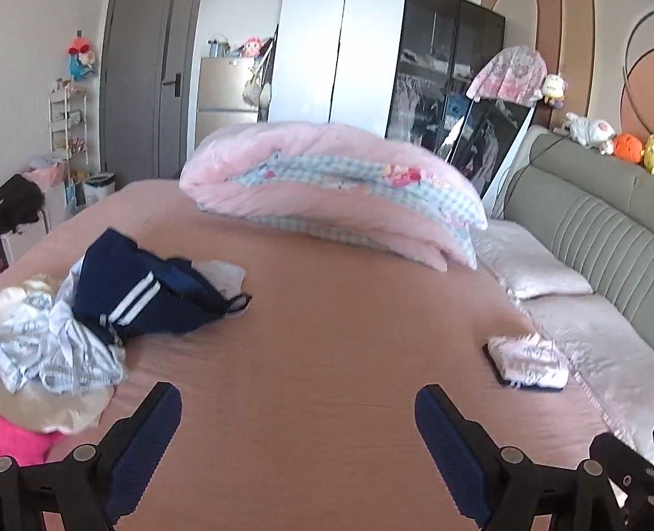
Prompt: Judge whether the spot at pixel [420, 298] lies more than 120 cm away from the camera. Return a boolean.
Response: False

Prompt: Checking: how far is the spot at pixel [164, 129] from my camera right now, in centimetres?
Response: Close to 214.2 cm.

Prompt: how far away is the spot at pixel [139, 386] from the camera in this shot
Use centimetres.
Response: Its depth is about 38.0 cm.

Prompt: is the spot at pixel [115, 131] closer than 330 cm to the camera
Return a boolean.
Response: True

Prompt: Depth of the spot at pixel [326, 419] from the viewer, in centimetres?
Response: Approximately 40.3 cm.

